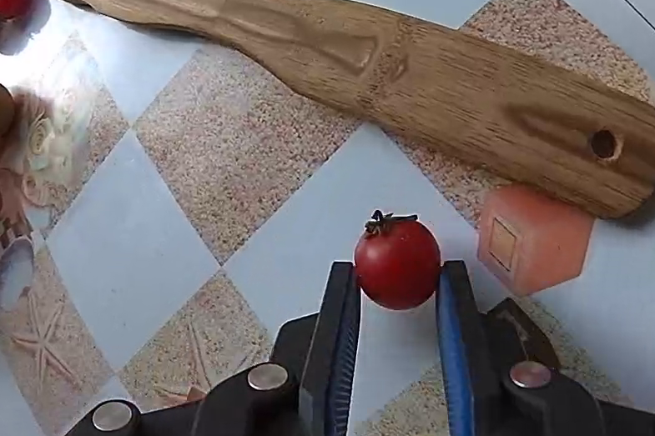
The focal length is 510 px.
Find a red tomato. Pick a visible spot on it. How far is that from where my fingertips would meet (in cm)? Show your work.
Where the fingertips would meet: pixel (398, 291), depth ~ 12.9 cm
Red tomato: pixel (395, 259), depth ~ 11.5 cm
Ahead = object depth - fingertip depth = 11.5 - 12.9 = -1.4 cm
Right of the fingertips ~ -0.1 cm
Down from the fingertips ~ -1.2 cm
Straight-line distance = sqrt(ahead**2 + right**2 + down**2) = sqrt((-1.4)**2 + (-0.1)**2 + (-1.2)**2) = 1.8 cm
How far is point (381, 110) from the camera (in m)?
0.135
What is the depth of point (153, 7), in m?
0.161
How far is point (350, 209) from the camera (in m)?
0.144
